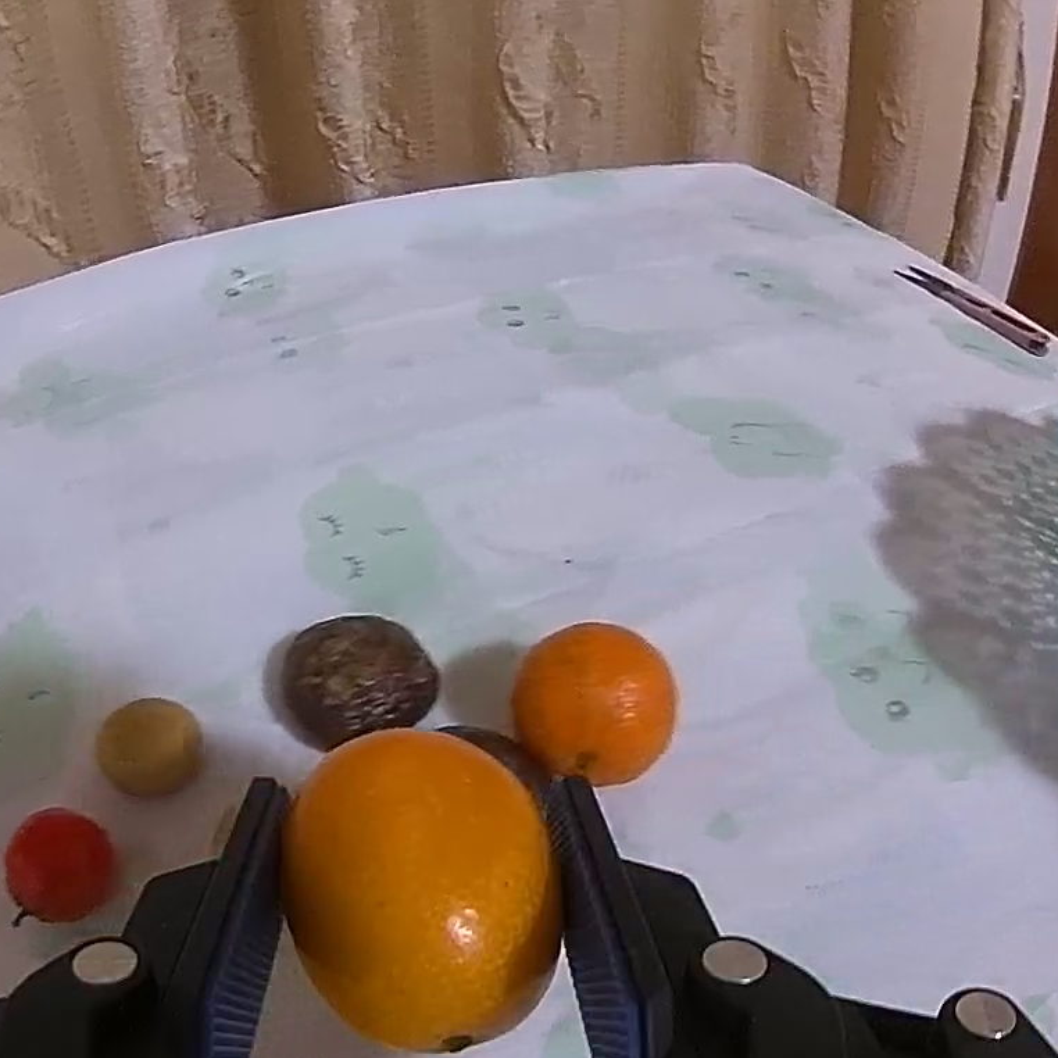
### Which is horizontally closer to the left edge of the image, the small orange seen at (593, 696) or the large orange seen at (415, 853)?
the large orange

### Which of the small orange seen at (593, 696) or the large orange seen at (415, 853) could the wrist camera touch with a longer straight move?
the small orange

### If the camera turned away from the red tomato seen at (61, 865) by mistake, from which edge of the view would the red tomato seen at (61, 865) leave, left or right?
left

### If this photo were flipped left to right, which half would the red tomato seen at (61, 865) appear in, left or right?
right

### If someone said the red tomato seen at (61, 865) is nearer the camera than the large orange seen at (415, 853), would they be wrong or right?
wrong

